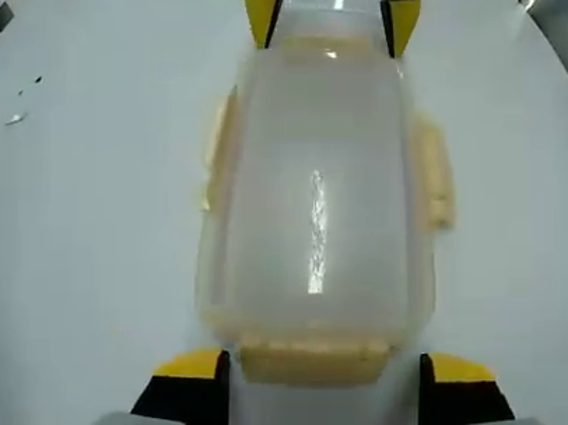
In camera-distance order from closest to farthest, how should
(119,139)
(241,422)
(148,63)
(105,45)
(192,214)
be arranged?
1. (241,422)
2. (192,214)
3. (119,139)
4. (148,63)
5. (105,45)

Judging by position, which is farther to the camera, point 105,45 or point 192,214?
point 105,45

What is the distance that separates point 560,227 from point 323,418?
185 millimetres

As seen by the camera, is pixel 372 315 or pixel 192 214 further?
pixel 192 214

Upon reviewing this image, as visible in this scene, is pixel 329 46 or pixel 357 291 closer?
pixel 357 291

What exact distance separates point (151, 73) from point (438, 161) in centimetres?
21.4

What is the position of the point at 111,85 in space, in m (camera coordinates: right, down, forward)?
(-0.147, -0.104, 0.200)

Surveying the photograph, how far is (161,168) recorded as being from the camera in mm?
165

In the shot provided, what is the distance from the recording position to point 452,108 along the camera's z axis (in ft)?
0.539

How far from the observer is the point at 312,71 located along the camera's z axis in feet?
0.580

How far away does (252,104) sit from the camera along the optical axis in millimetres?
169

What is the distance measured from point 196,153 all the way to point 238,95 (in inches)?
1.73

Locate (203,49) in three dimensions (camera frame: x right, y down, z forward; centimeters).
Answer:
(-6.6, -12.6, 20.0)

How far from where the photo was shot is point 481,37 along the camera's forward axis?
0.635 feet

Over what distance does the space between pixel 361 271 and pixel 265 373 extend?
6.4 cm

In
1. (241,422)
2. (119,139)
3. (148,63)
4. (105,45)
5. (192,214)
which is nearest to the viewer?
(241,422)

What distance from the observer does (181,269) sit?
0.143 metres

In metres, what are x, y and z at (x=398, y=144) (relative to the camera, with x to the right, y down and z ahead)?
(0.063, -0.038, 0.154)

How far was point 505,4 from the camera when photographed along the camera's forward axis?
222 millimetres

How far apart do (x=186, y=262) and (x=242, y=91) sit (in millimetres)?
107

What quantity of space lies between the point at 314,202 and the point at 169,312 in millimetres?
92

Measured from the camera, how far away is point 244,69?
0.608ft

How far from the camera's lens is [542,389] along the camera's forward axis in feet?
0.320
